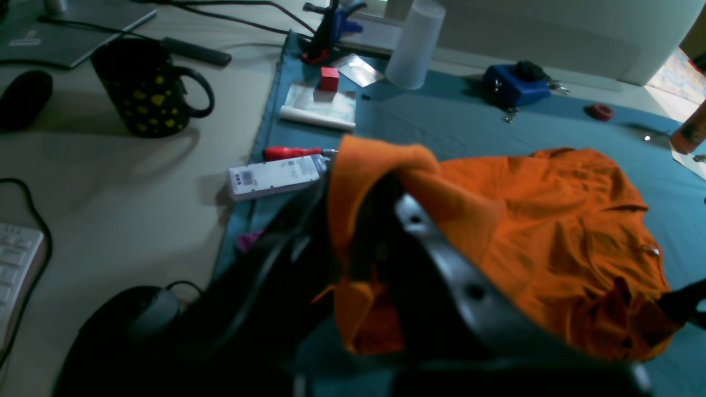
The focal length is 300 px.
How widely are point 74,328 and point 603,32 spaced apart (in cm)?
108.4

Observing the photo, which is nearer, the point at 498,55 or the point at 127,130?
the point at 127,130

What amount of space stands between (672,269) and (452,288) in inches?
23.04

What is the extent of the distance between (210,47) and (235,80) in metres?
0.11

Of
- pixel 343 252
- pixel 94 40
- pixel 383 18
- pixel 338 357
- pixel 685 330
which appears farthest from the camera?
pixel 383 18

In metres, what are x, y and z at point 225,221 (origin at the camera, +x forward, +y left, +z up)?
(0.356, 0.159, -0.023)

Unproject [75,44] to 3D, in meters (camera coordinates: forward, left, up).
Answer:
(0.477, 0.460, 0.255)

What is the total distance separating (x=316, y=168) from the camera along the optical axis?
410mm

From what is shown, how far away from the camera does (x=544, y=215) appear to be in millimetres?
419

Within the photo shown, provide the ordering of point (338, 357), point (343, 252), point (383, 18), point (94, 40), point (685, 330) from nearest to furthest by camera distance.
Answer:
point (343, 252)
point (338, 357)
point (685, 330)
point (94, 40)
point (383, 18)

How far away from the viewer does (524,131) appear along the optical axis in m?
0.58

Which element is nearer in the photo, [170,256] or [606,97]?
[170,256]

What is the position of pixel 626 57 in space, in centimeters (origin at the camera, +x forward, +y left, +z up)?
(75.7, -68.8, 37.2)

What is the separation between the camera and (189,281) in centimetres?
30.9

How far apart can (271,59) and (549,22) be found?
0.63 m

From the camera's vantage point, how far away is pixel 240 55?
55.8cm

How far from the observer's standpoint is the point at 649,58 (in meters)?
0.76

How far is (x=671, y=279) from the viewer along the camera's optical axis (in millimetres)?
422

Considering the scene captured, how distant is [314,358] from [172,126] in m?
0.35

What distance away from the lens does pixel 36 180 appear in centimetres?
34.0

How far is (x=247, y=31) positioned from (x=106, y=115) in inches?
12.96

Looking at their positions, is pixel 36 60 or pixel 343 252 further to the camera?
pixel 36 60

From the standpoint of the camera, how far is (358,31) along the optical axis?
0.64 m
